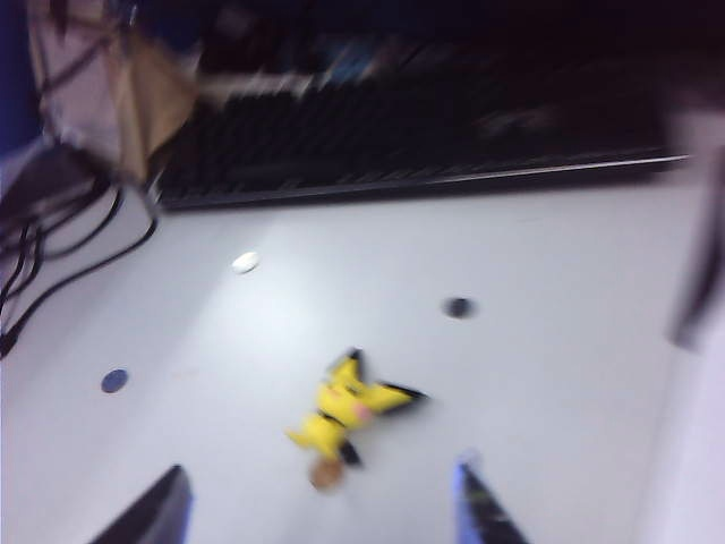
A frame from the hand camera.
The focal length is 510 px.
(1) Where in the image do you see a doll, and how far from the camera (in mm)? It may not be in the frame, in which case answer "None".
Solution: [346, 415], 294mm
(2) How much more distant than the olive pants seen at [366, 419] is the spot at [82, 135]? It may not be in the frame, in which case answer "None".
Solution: None
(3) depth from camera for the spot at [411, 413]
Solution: Maybe 309mm.
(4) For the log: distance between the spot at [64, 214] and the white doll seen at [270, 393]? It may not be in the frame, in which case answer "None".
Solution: None
